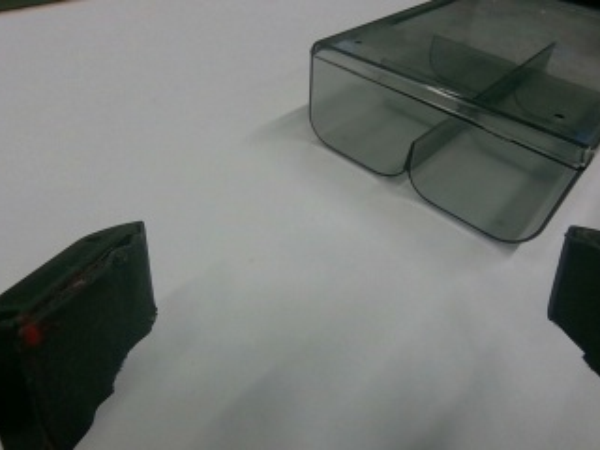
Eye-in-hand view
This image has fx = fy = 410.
How far do you reckon the spot at pixel 74,90 is from the spot at pixel 222,164? Measure in cm. Answer: 11.5 cm.
Between the spot at pixel 222,164 and the spot at pixel 261,87, what's closest to the camera? Answer: The spot at pixel 222,164.
What's the camera's distance to the spot at pixel 297,394? Measure in cm. Answer: 11.9 cm.
Depth to the spot at pixel 554,239, please. Measure in cm. Answer: 17.0 cm.
Can you measure the spot at pixel 554,239 to the spot at pixel 368,276? Measure in cm. Answer: 8.6 cm.
Determine whether the spot at pixel 368,276 is located at a distance greater than 20 cm from the camera. Answer: No.
